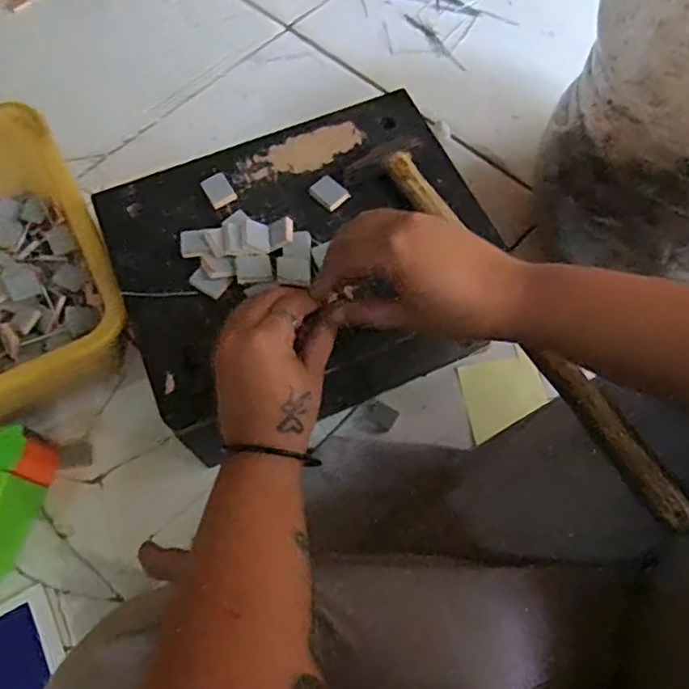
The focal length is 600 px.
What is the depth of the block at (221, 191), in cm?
47.3
